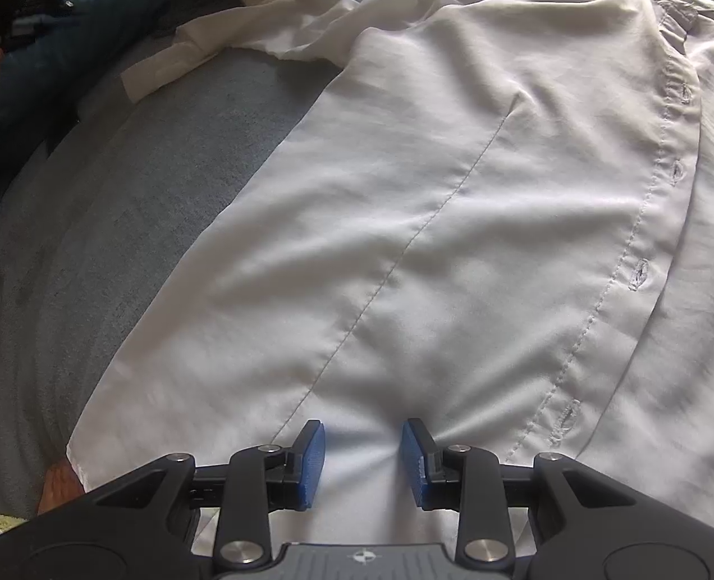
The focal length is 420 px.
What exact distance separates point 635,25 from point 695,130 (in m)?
0.12

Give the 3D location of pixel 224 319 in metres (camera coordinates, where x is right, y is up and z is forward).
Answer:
(-0.068, -0.014, 0.208)

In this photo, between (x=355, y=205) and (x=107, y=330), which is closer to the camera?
(x=355, y=205)

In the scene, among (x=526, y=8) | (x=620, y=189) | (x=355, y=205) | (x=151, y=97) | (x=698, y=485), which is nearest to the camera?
(x=698, y=485)

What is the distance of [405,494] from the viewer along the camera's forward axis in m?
0.14

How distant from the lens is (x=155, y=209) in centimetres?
28.5

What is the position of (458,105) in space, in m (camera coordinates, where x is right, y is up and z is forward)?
(0.056, 0.105, 0.218)

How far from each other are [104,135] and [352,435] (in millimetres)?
463

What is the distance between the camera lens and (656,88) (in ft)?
0.59

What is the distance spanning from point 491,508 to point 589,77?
24.3cm

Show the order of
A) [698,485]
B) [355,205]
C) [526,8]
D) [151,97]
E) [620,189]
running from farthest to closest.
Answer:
[151,97] > [526,8] > [355,205] > [620,189] > [698,485]

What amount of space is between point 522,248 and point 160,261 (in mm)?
213

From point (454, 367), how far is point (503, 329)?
24 mm

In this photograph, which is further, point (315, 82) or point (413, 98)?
point (315, 82)

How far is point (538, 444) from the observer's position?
13.1cm

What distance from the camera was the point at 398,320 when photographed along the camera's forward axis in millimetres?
173

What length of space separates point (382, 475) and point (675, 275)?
0.475 feet

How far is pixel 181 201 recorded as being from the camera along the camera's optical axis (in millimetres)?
275

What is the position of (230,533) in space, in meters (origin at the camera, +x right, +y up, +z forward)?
(-0.022, -0.040, 0.060)

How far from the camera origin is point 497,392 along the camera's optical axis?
0.479ft

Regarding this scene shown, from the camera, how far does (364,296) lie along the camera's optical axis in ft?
0.60

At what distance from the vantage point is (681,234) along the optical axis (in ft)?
0.47
